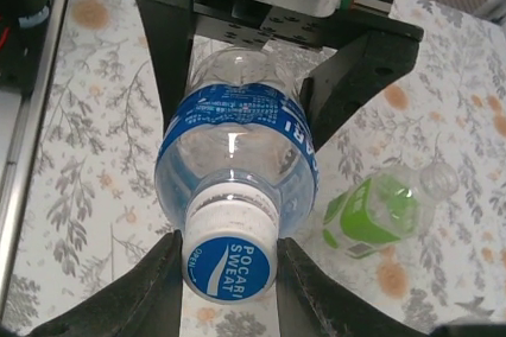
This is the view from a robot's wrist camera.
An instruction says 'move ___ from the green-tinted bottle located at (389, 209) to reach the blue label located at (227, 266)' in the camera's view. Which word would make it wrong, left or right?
right
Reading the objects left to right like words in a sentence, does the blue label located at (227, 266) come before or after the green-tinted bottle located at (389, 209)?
before
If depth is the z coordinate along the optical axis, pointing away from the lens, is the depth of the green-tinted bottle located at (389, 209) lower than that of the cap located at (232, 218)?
no
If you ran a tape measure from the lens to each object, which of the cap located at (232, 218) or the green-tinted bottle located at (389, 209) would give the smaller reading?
the cap
